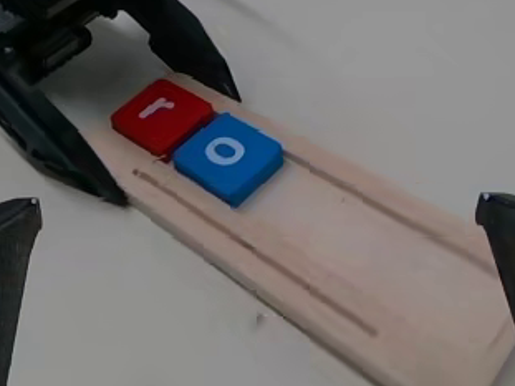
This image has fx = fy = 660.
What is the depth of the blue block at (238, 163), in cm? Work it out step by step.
True size: about 3.3 cm
Opposite edges: (195, 134), (265, 181)
Apparent size = sqrt((265 - 195)^2 + (181 - 134)^2) = 84 px
Depth = focal length * true size / apparent size = 660 * 3.3 / 84 = 25.9 cm
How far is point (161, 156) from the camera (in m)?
0.252
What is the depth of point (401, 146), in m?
0.259
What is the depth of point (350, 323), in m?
0.209
